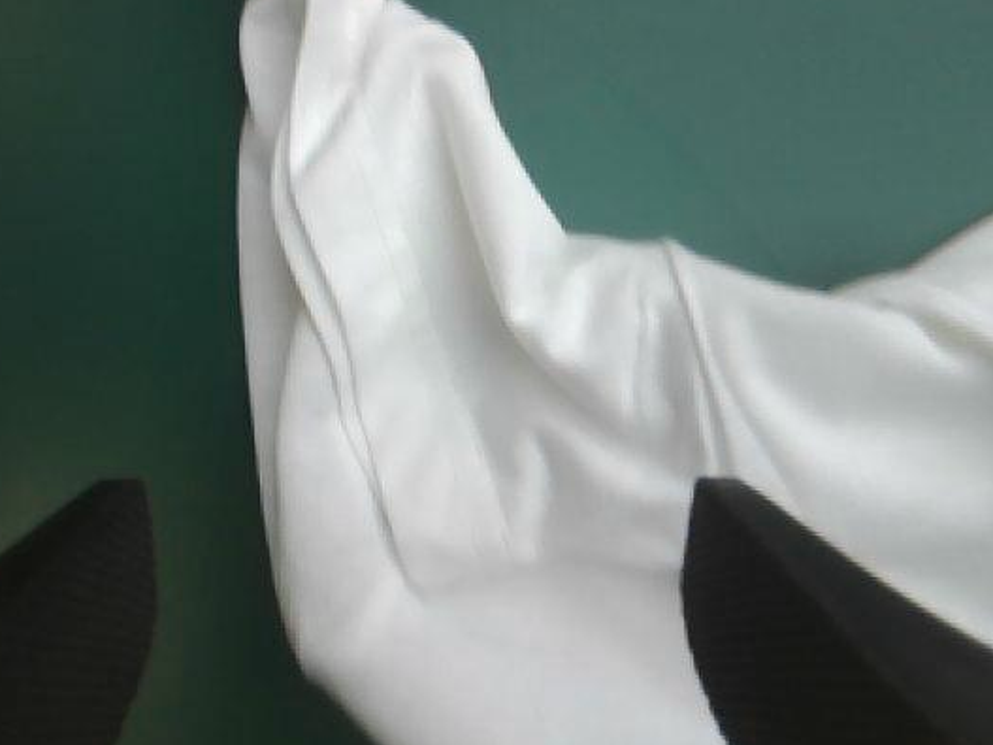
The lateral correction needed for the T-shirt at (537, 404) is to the right.
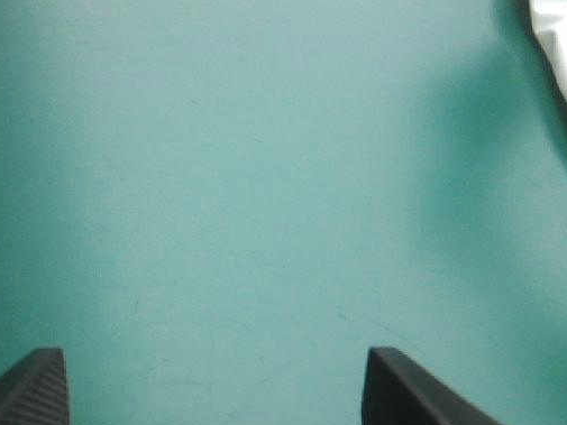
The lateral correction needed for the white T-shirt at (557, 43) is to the right.
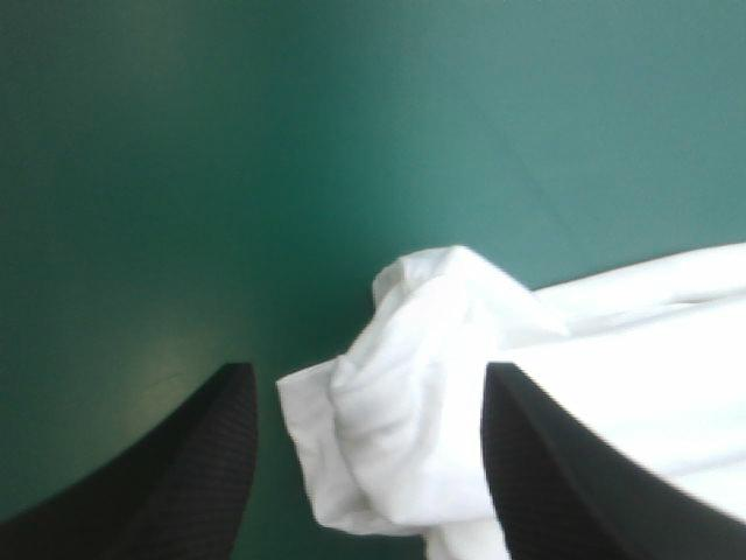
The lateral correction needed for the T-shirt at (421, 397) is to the right.
